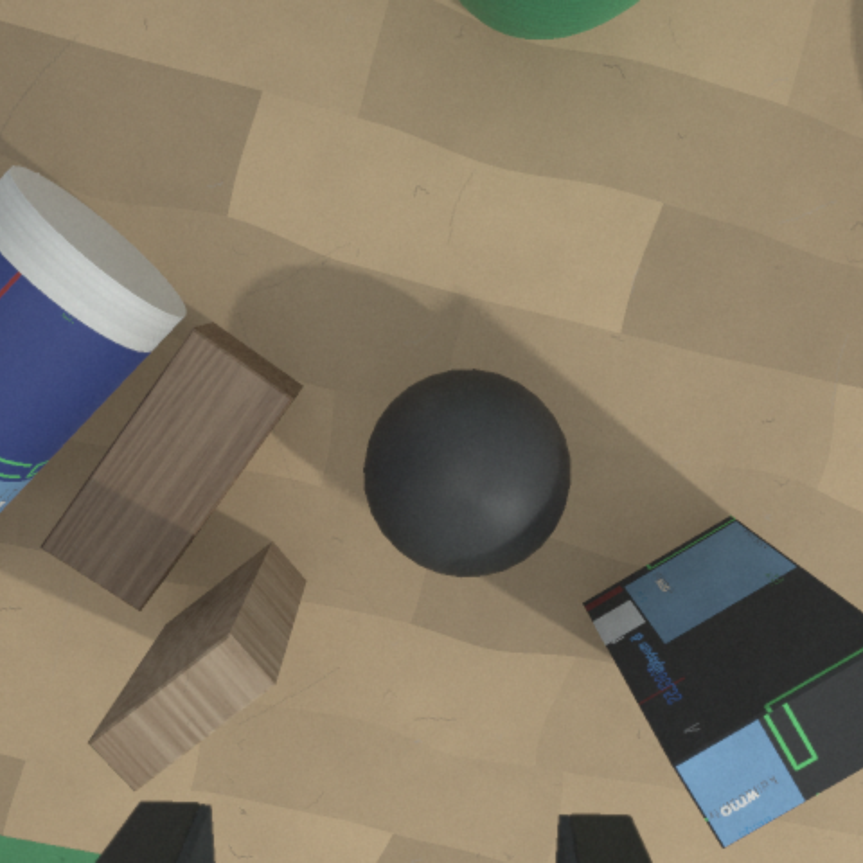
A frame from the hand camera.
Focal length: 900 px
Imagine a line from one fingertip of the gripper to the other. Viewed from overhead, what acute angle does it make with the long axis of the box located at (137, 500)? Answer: 55°
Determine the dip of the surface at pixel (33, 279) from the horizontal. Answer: 1°
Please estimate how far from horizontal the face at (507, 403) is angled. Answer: 57°
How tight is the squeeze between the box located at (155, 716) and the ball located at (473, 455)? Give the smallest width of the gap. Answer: 40 millimetres
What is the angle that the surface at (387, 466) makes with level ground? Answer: 53°
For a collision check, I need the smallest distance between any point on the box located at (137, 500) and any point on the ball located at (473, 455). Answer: 27 millimetres
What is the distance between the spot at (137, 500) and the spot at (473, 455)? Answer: 111 millimetres
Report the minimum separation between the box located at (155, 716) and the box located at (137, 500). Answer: 13 millimetres
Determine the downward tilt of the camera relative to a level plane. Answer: 80°
